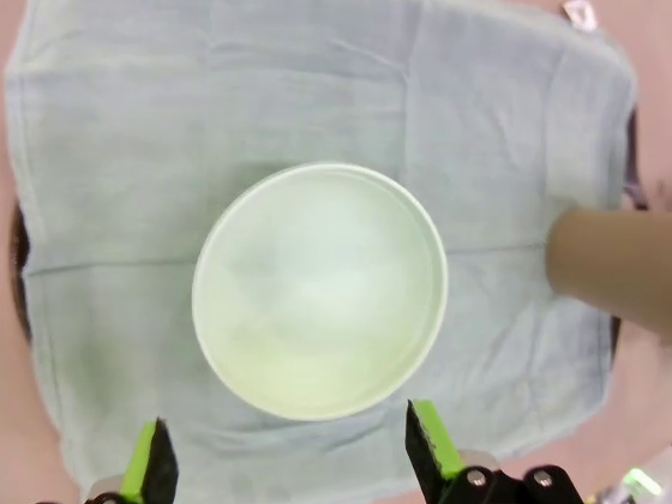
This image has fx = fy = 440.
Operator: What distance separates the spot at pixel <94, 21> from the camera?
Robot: About 16.7 centimetres.
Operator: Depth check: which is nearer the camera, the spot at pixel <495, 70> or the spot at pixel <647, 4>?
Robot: The spot at pixel <495, 70> is closer to the camera.
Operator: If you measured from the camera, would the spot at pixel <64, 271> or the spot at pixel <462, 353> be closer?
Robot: It looks like the spot at pixel <64, 271> is nearer.
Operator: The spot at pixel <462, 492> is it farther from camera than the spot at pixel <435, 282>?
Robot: nope
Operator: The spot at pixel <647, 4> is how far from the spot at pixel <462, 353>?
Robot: 40.0 centimetres or so.
